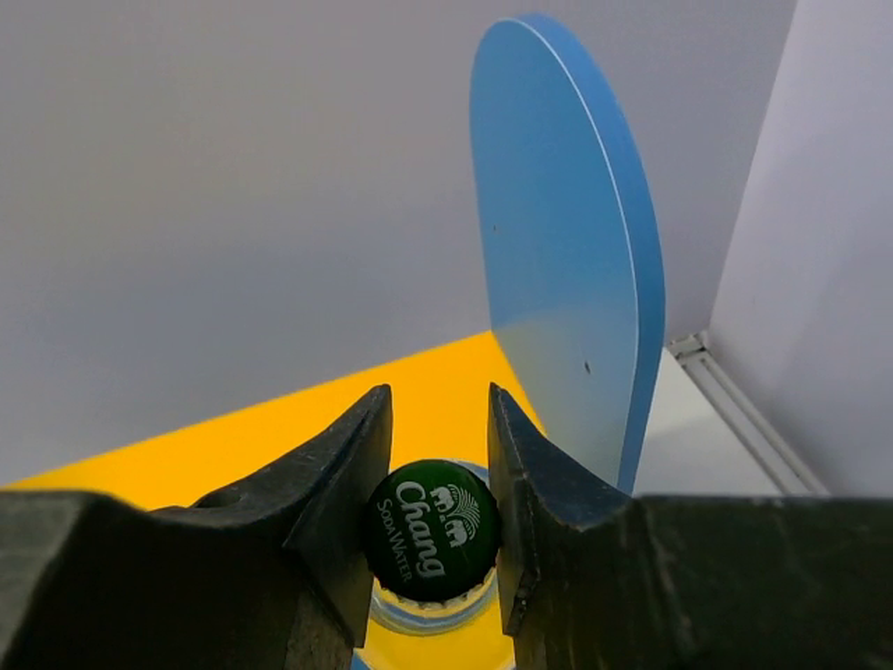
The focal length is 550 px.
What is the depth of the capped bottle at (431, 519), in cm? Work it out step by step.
True size ≈ 2.6 cm
Edge pixels: (431, 459), (431, 602)
Size in pixels = 602 − 459 = 143 px
Depth = focal length × true size / size in pixels = 550 × 2.6 / 143 = 10.0 cm
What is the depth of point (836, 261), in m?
0.549
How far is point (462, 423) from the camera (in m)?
0.403
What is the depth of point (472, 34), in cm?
44.1
